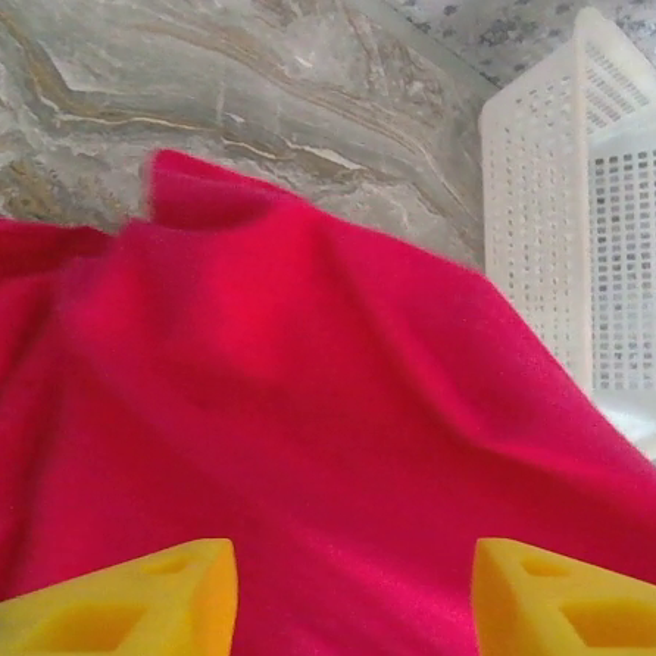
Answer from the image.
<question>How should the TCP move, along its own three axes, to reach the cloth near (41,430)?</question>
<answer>Move the gripper 0.109 m left, 0.040 m down and 0.100 m forward.</answer>
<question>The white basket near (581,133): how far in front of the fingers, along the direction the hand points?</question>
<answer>About 0.360 m, forward only.</answer>
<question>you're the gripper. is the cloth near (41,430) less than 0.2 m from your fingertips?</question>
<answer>Yes.</answer>
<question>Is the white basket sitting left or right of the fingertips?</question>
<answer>Hmm, right.</answer>
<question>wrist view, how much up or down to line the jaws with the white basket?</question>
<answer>Jog 0.038 m up.</answer>
